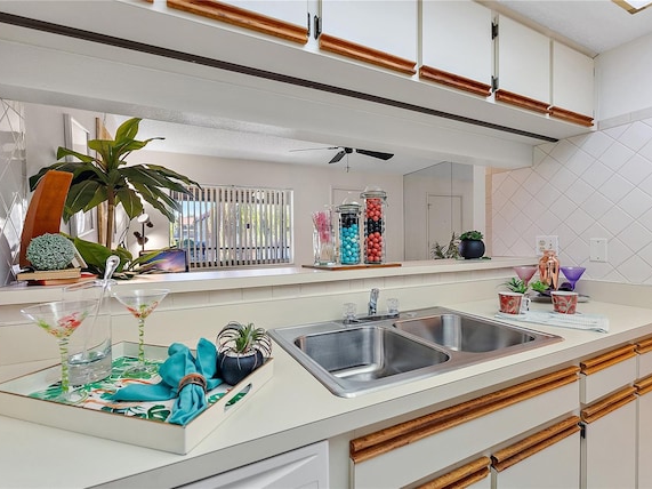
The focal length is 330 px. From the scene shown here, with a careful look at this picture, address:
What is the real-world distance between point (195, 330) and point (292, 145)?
11.7 feet

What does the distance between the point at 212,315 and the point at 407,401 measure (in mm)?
685

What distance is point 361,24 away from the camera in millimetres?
1044

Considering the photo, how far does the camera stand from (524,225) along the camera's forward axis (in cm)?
201

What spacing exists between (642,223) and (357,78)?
1.50 metres

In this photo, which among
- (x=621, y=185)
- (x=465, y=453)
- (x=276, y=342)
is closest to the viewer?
(x=465, y=453)

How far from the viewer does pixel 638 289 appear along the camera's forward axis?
1.55 metres

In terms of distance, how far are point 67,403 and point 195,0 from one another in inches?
35.9

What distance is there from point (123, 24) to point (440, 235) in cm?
515

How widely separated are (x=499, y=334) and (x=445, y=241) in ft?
13.9

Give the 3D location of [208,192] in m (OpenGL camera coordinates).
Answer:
(-1.76, 0.78, -5.02)

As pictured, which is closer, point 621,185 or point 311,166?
point 621,185

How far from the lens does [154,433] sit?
54 centimetres

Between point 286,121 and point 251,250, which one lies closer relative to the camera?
point 286,121

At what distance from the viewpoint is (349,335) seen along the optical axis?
4.00 ft

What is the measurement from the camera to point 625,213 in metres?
1.59

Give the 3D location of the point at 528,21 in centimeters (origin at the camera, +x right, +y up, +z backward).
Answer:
(88, 97, -144)

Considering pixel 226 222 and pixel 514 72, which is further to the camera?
pixel 226 222

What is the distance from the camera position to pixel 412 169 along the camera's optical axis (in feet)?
19.2

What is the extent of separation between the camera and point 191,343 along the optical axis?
1.05 m

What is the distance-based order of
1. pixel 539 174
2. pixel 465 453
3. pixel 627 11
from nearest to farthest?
1. pixel 465 453
2. pixel 627 11
3. pixel 539 174

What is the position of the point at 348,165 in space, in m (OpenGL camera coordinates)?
(0.37, 1.28, -5.41)

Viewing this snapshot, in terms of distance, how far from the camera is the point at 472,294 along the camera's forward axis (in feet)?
5.49
